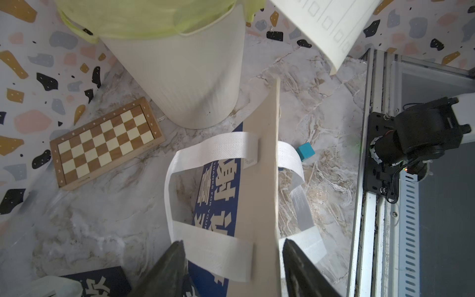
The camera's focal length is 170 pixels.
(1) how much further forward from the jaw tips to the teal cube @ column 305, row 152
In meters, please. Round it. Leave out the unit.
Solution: 0.28
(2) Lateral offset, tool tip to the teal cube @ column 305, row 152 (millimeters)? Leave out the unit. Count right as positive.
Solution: +162
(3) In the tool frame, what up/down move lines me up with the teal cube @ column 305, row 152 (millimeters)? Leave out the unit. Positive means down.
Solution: +78
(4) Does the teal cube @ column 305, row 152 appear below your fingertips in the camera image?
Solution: no
